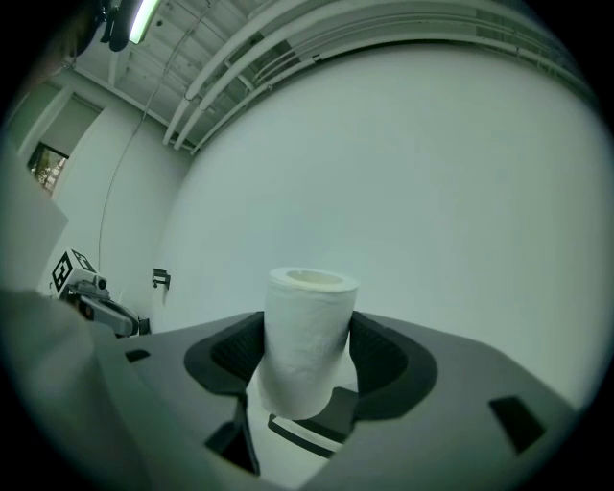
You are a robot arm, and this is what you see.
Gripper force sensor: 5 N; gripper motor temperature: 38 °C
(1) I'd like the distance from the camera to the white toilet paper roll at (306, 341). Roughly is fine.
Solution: approx. 75 mm
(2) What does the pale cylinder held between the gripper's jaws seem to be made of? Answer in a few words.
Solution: Soft white paper
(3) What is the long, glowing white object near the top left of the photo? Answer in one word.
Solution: Light
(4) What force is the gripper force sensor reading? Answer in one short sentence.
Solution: The gripper force sensor reads 5 N.
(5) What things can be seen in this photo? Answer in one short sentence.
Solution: There is a white roll held in a gripper, white walls, ceiling pipes, a light, a window, and another device with black-and-white square markers.
